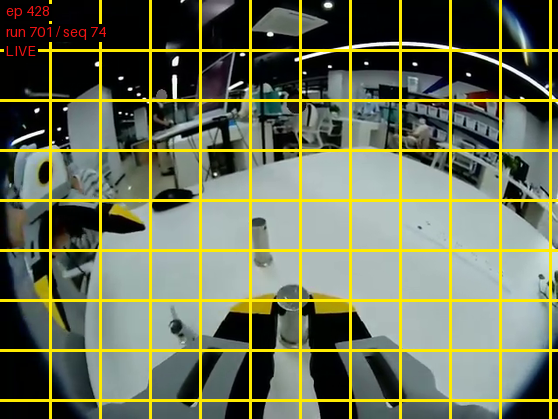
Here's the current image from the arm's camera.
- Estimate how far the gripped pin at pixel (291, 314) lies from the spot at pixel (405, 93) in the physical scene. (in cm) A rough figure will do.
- 405 centimetres
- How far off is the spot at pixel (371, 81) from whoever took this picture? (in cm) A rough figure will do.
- 412 centimetres
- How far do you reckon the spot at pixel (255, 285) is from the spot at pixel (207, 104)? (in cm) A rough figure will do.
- 69 centimetres
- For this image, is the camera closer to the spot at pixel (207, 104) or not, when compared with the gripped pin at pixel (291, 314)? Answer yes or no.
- no
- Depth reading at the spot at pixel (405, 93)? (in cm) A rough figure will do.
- 247 centimetres
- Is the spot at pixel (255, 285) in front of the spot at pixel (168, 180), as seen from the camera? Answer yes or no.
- yes
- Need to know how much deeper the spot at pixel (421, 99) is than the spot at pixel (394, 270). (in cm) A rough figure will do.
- 302 centimetres
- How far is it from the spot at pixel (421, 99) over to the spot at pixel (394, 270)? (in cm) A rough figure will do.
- 550 centimetres
